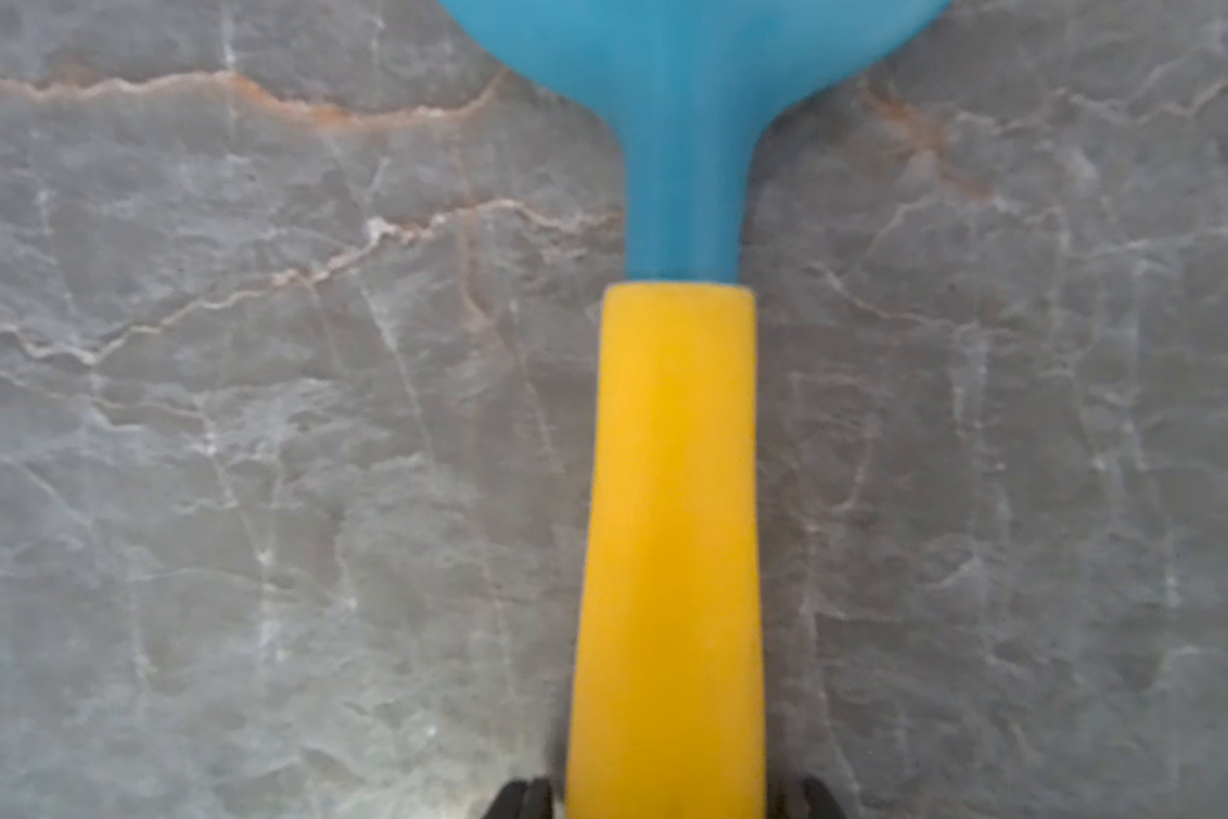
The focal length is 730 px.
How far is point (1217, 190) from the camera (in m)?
0.09
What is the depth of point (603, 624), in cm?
7.7
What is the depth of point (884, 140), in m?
0.09
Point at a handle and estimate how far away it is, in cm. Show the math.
Position in the image: (668, 691)
Opposite edges: (575, 681), (763, 684)
Apparent span = sqrt((763 - 575)^2 + (684 - 681)^2) = 188 px
Actual span ≈ 2.0 cm
Distance from the camera = focal length * actual span / apparent span = 730 * 2.0 / 188 = 7.8 cm
